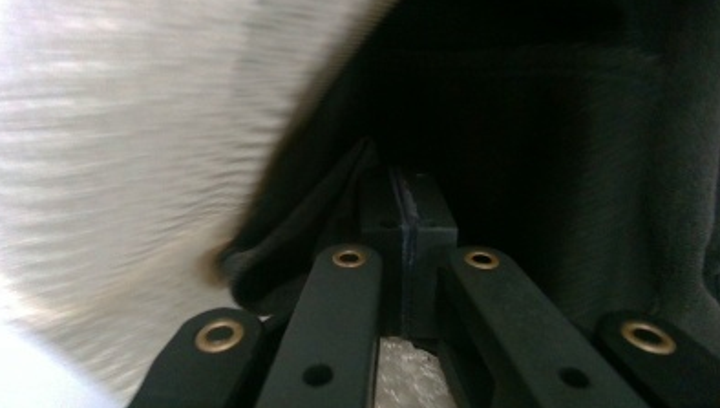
is pixel <580, 127> further away than 21 centimetres from cam
Answer in JSON. -> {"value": false}
I'd like the distance from the camera to pixel <222, 255>. (Unit: cm) Answer in JSON. -> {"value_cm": 15.7}
Estimate depth: pixel <439, 328>. (Unit: cm) Answer in JSON. -> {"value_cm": 8.5}
What is the distance between the camera and pixel <324, 383>? (Unit: cm) Answer in JSON. -> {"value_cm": 5.3}
Pick the nearer of pixel <381, 149> and pixel <167, 348>. Answer in JSON. -> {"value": "pixel <167, 348>"}
How much is the distance from pixel <74, 344> to pixel <222, 255>? (Unit: cm) Answer in JSON. -> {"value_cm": 6.4}
From where this photo was taken, how far away is pixel <74, 344>? (Unit: cm) Answer in JSON. -> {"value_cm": 15.0}
